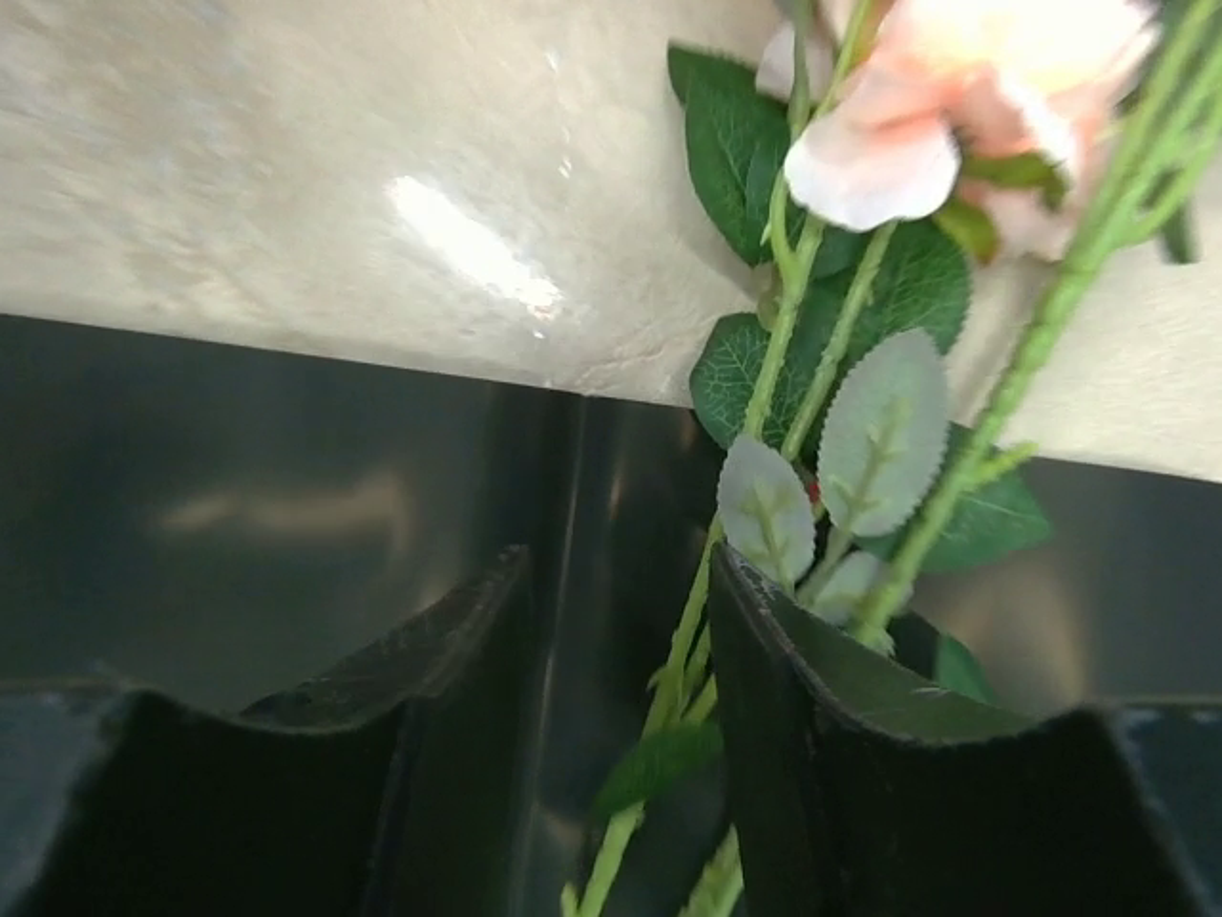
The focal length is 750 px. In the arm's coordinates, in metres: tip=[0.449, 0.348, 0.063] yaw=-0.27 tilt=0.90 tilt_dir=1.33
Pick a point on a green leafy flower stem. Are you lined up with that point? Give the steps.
Green leafy flower stem: at (1180, 100)
Where the gripper would land, going straight down: (626, 546)
Gap right in the picture ≈ 0.105 m
Gap up in the picture ≈ 0.085 m
Picture right, in the arm's axes = (cos(yaw), sin(yaw)) = (cos(-0.27), sin(-0.27)) = (0.964, -0.267)
Picture up, in the arm's axes = (-sin(yaw), cos(yaw)) = (0.267, 0.964)
Move = gap right × picture right + gap up × picture up = 0.105 × (0.964, -0.267) + 0.085 × (0.267, 0.964) = (0.124, 0.054) m
Goal = tip + move = (0.449, 0.348) + (0.124, 0.054) = (0.573, 0.402) m
Length of the move = √(0.124² + 0.054²) = 0.135 m
Lined up (within 0.02 m)? 0.135 ≥ 0.02, so no
